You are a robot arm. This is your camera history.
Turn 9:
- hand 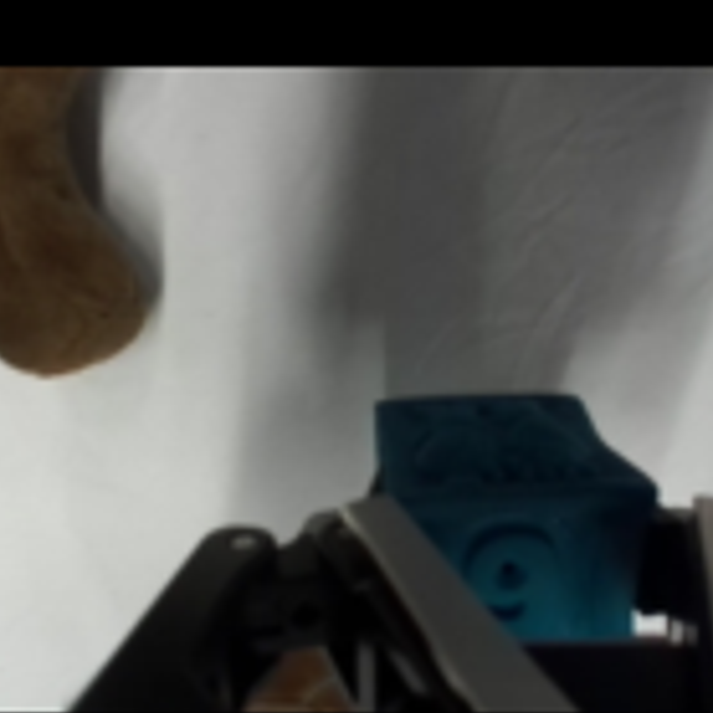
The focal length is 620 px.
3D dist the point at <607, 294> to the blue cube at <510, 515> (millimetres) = 114
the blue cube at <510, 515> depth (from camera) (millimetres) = 117
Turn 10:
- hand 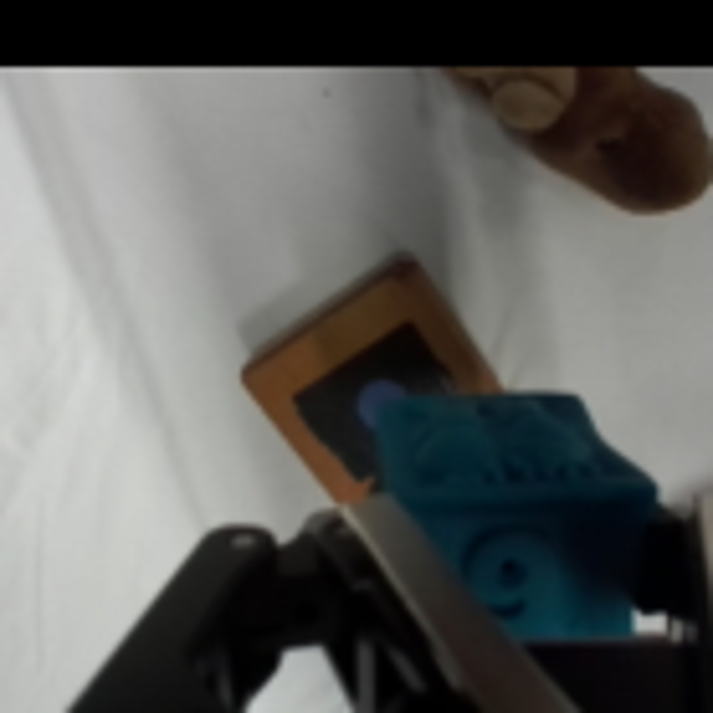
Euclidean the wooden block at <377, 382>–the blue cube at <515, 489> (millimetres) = 145
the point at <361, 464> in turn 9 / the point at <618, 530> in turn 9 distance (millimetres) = 112
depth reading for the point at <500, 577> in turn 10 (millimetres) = 120
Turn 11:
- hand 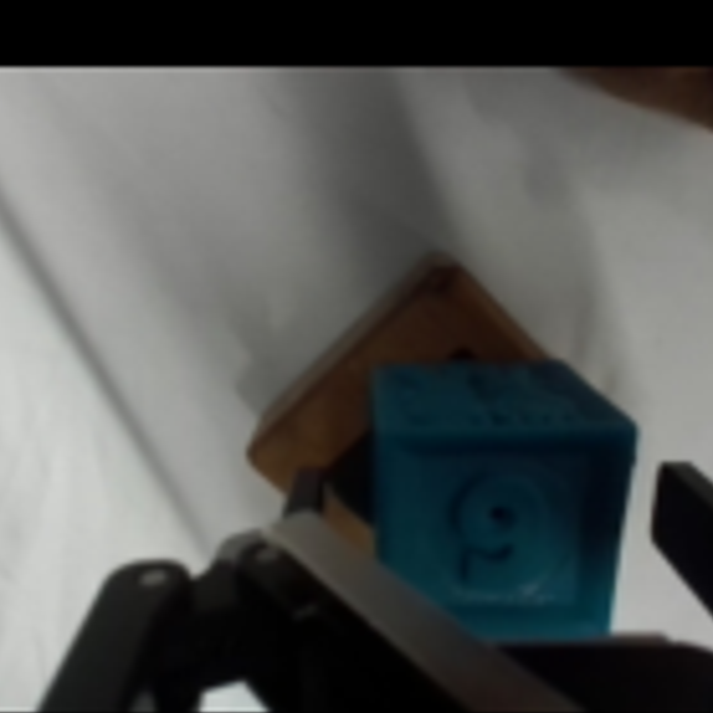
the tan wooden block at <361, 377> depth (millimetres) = 185
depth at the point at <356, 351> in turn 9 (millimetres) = 209
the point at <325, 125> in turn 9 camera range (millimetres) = 190
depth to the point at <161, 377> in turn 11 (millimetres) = 224
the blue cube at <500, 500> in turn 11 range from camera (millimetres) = 141
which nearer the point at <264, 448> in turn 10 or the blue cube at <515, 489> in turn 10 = blue cube at <515, 489> in turn 10
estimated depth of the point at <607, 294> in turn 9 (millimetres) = 204
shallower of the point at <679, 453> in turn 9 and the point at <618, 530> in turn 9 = point at <618, 530> in turn 9
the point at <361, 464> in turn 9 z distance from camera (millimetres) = 220
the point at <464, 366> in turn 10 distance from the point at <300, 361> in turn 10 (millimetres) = 69
